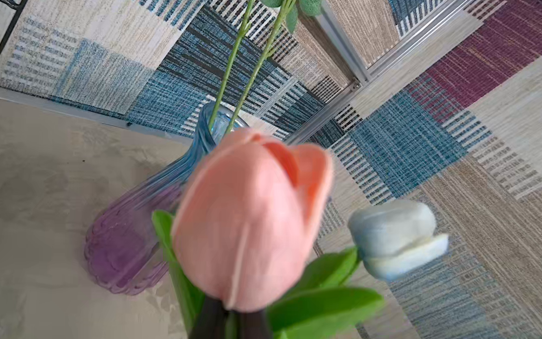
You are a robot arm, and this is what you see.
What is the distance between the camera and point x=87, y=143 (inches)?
Depth: 15 inches.
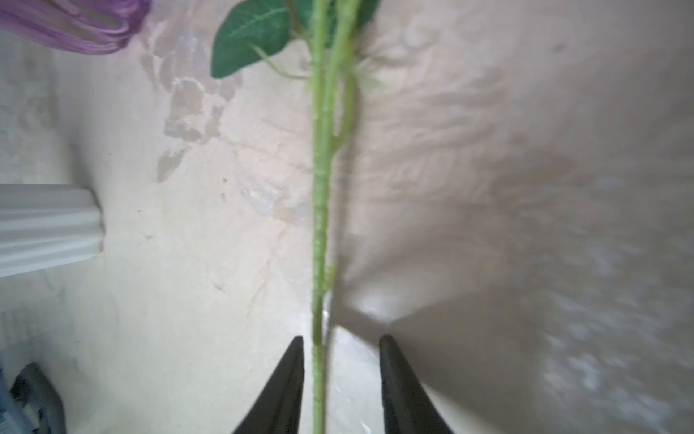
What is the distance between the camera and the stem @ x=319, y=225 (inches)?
Depth: 4 inches.
